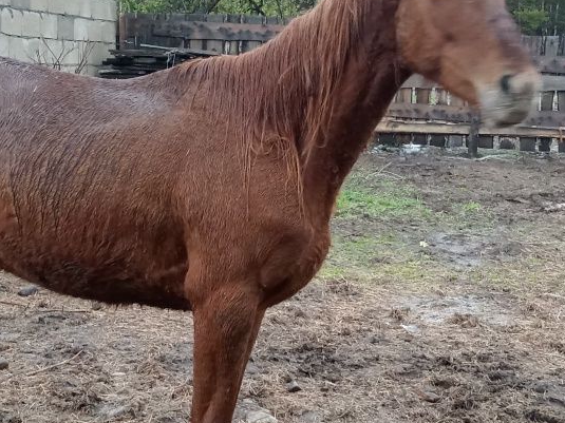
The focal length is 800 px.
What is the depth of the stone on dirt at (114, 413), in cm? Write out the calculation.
Edge pixels: (99, 415), (134, 409)
Real size ≈ 18.9 cm
Size in the image = √((134 - 99)² + (415 - 409)²) = 36 px
Depth = focal length · real size / size in the image = 800 · 18.9 / 36 = 420.0 cm
